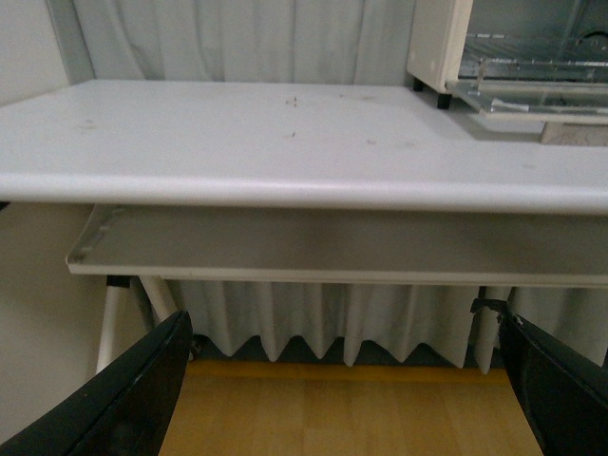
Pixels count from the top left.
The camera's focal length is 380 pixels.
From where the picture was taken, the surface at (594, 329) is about 81.4 cm away.
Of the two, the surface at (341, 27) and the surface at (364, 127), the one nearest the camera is the surface at (364, 127).
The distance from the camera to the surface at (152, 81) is 68.8 cm.
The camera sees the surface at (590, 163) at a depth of 37.1 cm.
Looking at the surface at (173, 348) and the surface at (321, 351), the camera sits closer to the surface at (173, 348).
